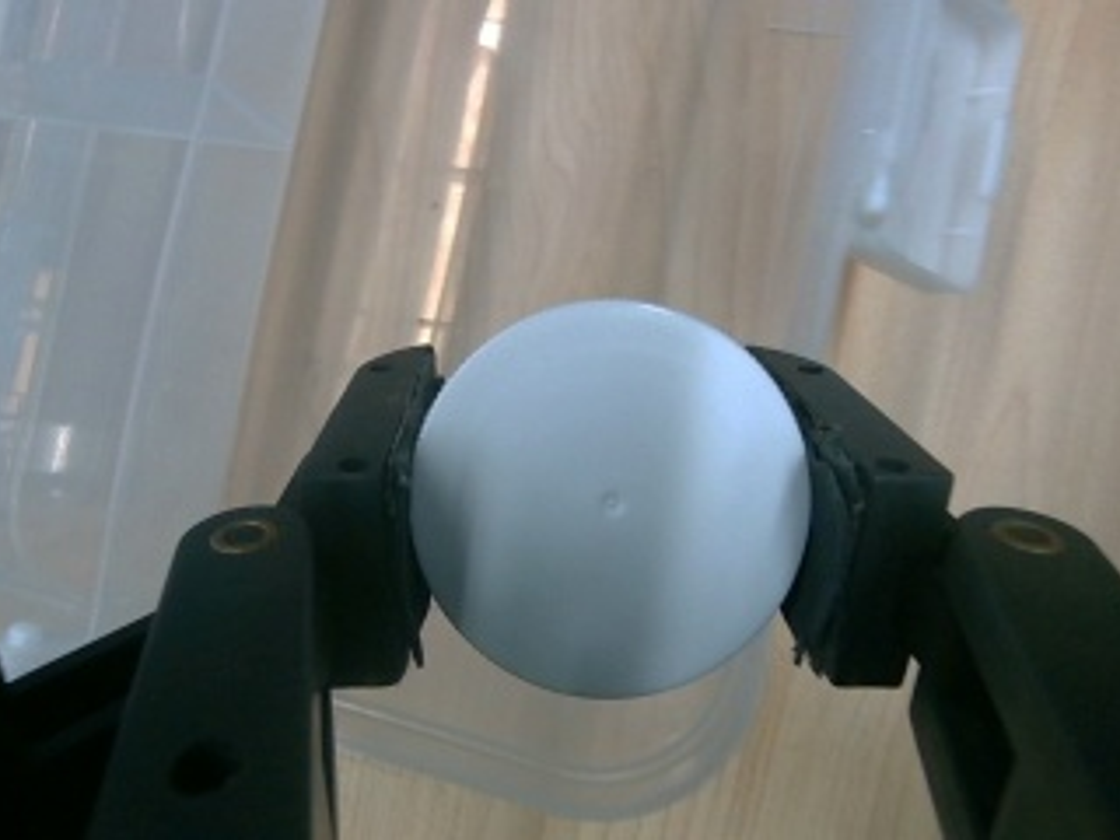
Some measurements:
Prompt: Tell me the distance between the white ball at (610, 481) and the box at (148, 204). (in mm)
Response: 272 mm

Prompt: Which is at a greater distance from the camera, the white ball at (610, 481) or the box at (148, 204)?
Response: The box

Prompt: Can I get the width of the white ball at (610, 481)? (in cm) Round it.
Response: 5 cm

